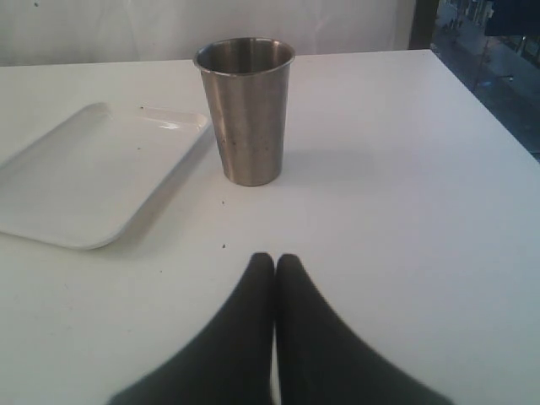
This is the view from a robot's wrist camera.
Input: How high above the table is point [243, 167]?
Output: 2.6 centimetres.
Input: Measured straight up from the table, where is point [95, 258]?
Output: 0.0 centimetres.
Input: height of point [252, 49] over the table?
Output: 11.8 centimetres.
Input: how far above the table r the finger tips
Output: 14.6 centimetres.
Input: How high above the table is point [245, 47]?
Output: 12.0 centimetres.
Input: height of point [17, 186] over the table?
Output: 0.0 centimetres.
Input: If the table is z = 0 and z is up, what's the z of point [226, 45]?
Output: 12.3 centimetres.
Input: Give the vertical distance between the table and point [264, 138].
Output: 5.9 centimetres.
